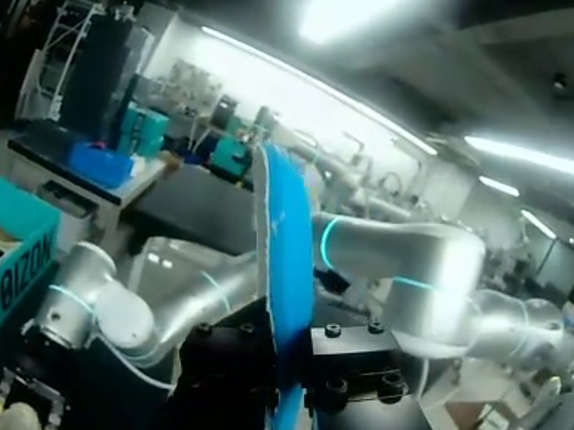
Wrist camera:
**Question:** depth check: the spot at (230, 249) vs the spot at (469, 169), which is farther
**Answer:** the spot at (469, 169)

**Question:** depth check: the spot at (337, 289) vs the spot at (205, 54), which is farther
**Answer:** the spot at (205, 54)

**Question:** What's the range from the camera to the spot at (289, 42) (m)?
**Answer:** 5.11 m

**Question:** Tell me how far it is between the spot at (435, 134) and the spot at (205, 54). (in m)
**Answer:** 4.63 m

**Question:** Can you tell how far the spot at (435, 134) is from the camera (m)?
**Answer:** 5.44 m

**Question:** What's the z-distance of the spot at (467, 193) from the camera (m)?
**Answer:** 5.63 m

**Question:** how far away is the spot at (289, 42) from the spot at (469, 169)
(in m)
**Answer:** 4.29 m

